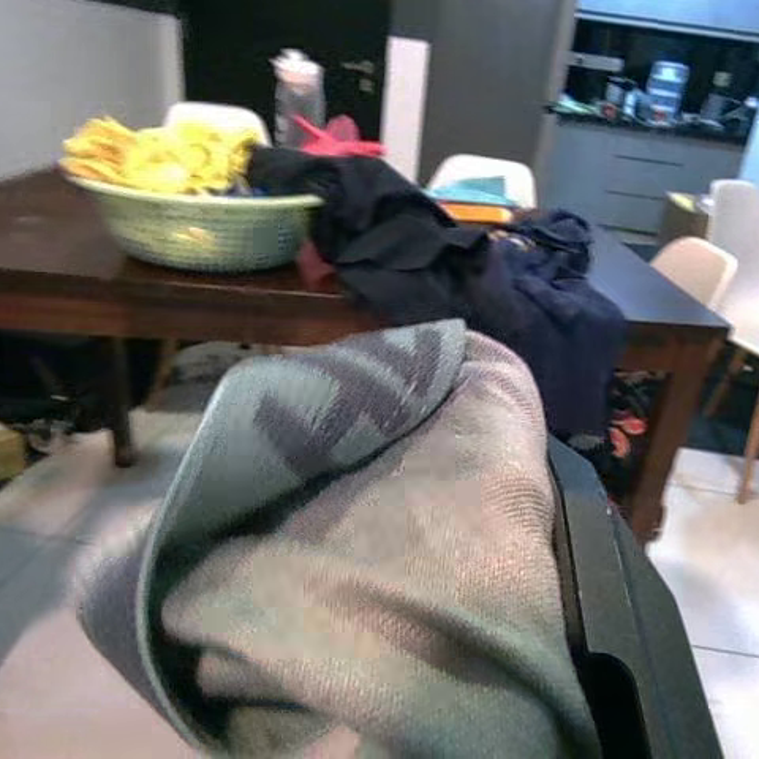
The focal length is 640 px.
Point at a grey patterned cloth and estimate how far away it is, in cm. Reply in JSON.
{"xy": [337, 589], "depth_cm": 6.7}
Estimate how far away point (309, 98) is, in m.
1.03
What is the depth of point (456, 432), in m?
0.09
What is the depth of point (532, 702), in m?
0.06
